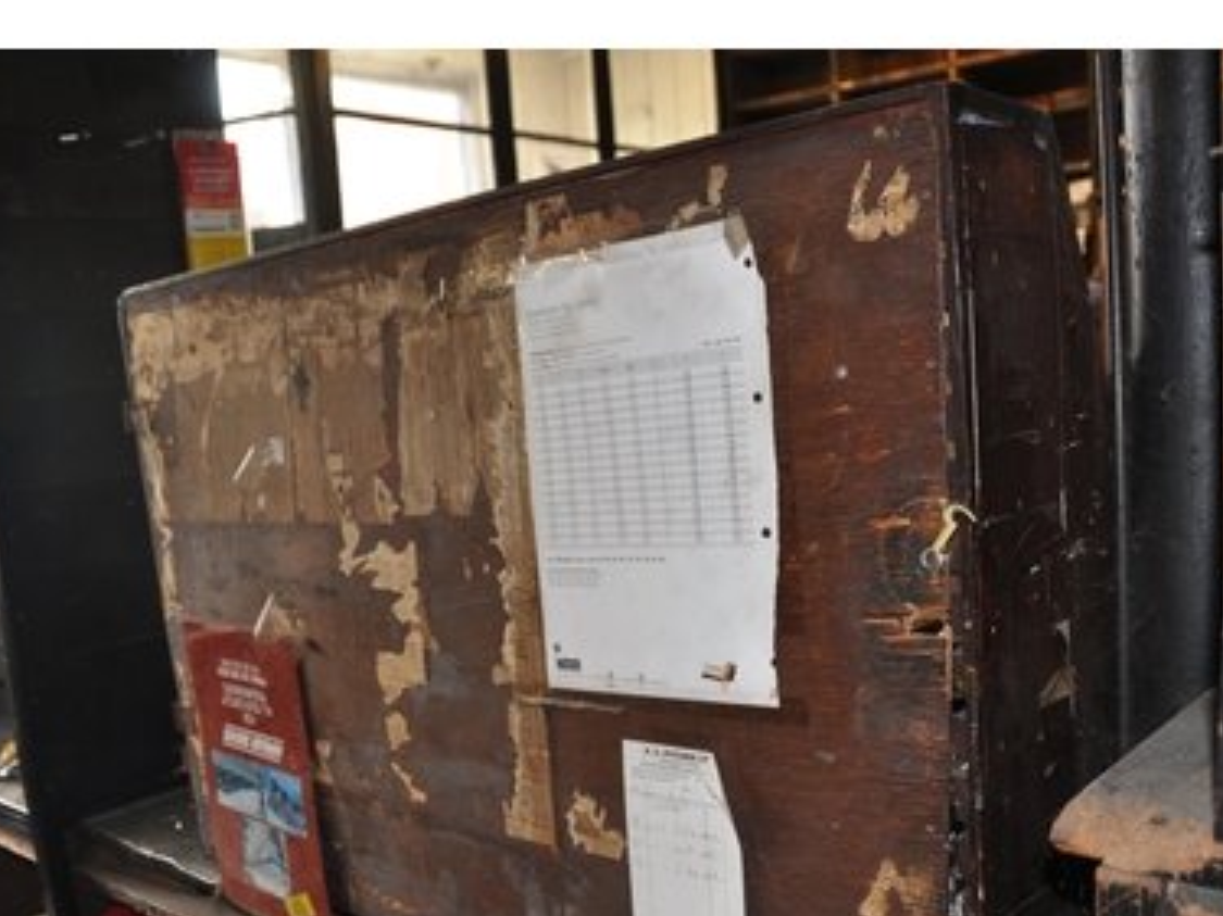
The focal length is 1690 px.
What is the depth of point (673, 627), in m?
1.059
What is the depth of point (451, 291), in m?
1.157
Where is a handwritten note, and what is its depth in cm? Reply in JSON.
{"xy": [683, 849], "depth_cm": 109.6}
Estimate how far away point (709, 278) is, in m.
1.003
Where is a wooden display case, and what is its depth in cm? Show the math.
Pixel: (875, 585)
Endpoints: (171, 281), (1081, 907)
Apparent span = √((1081 - 171)² + (907 - 281)²) = 1105 px
Actual span ≈ 68.6 cm
Distance from the camera = focal length × actual span / apparent span = 1690 × 68.6 / 1105 = 104.9 cm
